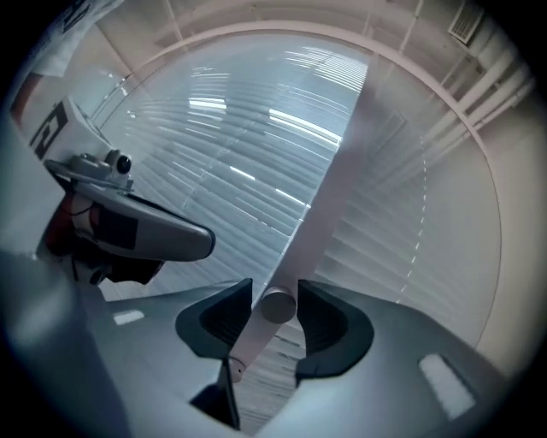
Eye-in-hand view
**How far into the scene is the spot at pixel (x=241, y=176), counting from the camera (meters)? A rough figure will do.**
0.18 m.

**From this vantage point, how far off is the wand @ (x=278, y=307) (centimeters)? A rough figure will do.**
9 cm.

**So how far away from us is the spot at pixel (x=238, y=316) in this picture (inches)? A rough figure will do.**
3 in.

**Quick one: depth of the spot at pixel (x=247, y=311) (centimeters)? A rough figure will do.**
9 cm.

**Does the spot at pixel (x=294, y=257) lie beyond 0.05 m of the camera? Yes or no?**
Yes.

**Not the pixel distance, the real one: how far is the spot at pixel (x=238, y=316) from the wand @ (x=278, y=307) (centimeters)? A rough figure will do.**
3 cm.

